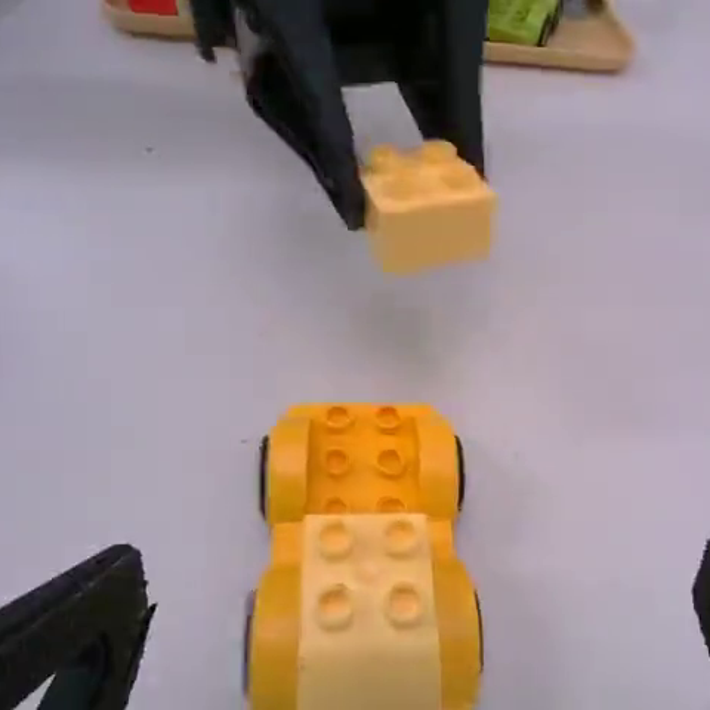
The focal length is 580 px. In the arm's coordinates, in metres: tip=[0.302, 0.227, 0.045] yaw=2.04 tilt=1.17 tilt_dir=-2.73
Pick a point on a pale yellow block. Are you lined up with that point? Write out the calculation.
Pale yellow block: pixel (367, 651)
Where the gripper would land if lowered straight down: (398, 653)
Gap right in the image ≈ -0.007 m
Gap up in the image ≈ 0.000 m
Image right, in the arm's axes = (cos(yaw), sin(yaw)) = (cos(2.04), sin(2.04)) = (-0.452, 0.892)
Image up, in the arm's axes = (-sin(yaw), cos(yaw)) = (-0.892, -0.452)
Move = gap right × image right + gap up × image up = -0.007 × (-0.452, 0.892) + 0.000 × (-0.892, -0.452) = (0.003, -0.006) m
Goal = tip + move = (0.302, 0.227) + (0.003, -0.006) = (0.305, 0.221) m
Length of the move = √(0.003² + (-0.006)²) = 0.007 m
Lined up (within 0.02 m)? 0.007 < 0.02, so yes
